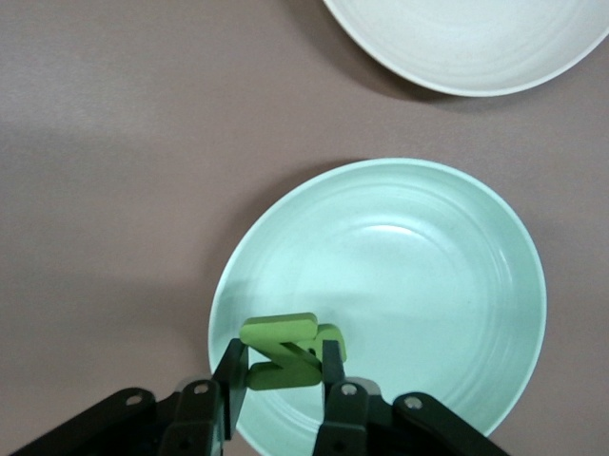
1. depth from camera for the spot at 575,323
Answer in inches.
Around 10.2 in
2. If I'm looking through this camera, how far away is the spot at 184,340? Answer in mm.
Around 219 mm
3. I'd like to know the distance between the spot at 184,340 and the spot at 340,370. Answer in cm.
Around 12.2 cm
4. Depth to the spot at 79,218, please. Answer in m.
Around 0.199 m
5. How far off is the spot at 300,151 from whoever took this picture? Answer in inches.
Around 8.3 in
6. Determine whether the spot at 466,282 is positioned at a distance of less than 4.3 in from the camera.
No
